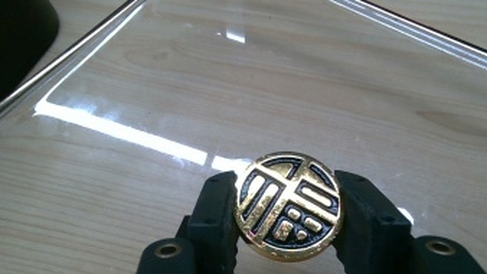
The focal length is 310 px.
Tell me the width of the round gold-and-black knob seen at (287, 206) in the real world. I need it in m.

0.029 m.

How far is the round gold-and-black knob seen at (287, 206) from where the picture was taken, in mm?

85 mm.

